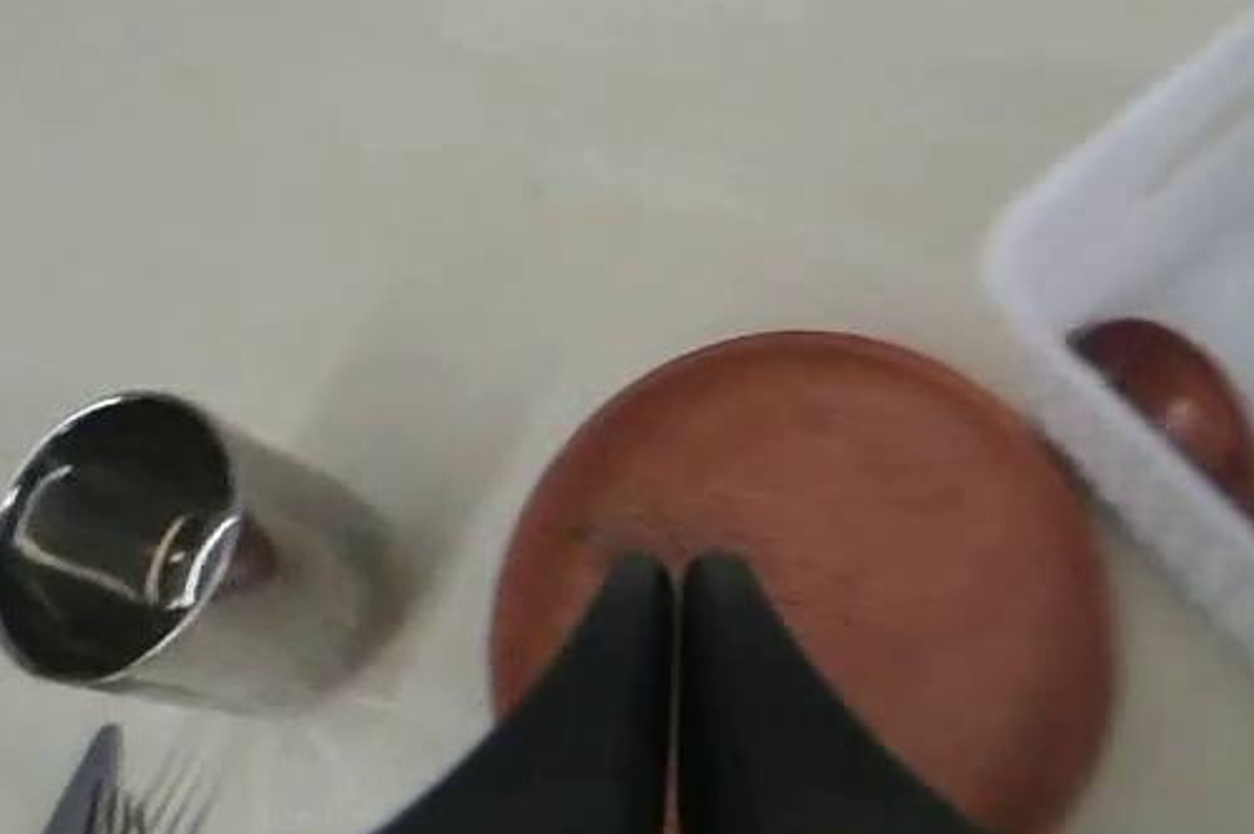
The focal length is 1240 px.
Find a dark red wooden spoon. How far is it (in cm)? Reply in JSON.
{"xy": [1177, 393], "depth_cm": 29.0}
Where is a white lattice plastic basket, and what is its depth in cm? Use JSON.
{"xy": [1172, 134], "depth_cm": 28.2}
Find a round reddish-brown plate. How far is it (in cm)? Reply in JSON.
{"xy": [845, 538], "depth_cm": 31.3}
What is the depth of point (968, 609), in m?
0.297
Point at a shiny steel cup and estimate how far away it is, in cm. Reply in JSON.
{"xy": [169, 548], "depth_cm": 33.4}
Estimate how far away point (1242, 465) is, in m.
0.282
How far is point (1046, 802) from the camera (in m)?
0.277
